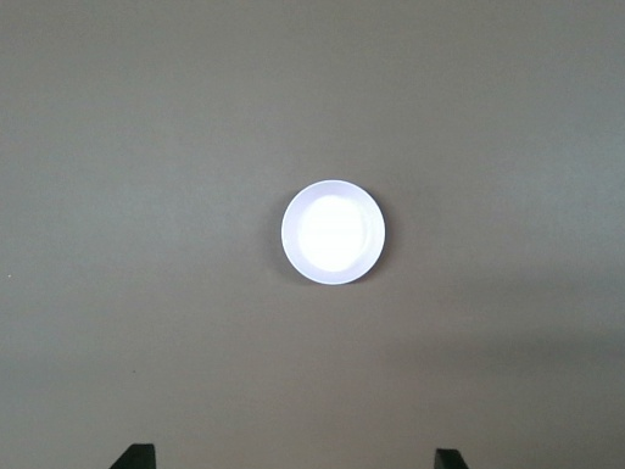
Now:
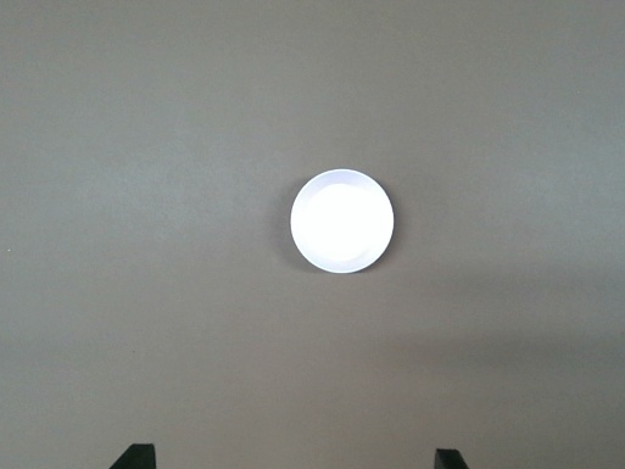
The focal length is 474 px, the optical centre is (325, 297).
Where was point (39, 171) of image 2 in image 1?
[36, 197]
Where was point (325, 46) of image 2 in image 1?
[310, 59]
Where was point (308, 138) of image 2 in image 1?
[297, 151]
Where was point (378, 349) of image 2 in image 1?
[377, 359]
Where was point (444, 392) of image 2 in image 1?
[446, 401]
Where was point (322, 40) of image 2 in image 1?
[306, 54]
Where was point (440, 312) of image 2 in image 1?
[438, 319]
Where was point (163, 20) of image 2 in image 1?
[150, 43]
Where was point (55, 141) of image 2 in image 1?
[50, 167]
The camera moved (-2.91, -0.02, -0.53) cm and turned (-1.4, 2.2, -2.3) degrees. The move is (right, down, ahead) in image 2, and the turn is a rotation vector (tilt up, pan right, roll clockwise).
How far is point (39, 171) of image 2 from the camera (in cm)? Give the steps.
In image 1: (36, 197)
Lens distortion: small
Without the rotation = (36, 197) rotated by (1.4, -2.2, 2.3) degrees = (13, 170)
Shift in x = 13 - 39 = -26 px
Pixels from centre = 13 - 325 = -312 px
Depth = (focal length × move right - pixels from centre × move ahead) / shift = (474 × (-2.91) - (-312) × (-0.53)) / (-26) = (-1379.34 - 165.36) / (-26) = -1544.7 / (-26) = 59.4 cm
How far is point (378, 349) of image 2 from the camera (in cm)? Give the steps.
In image 1: (377, 359)
Lens distortion: small
Without the rotation = (377, 359) rotated by (1.4, -2.2, 2.3) degrees = (356, 349)
Shift in x = 356 - 378 = -22 px
Pixels from centre = 356 - 325 = 31 px
Depth = (focal length × move right - pixels from centre × move ahead) / shift = (474 × (-2.91) - 31 × (-0.53)) / (-22) = (-1379.34 - (-16.43)) / (-22) = -1362.91 / (-22) = 62.0 cm
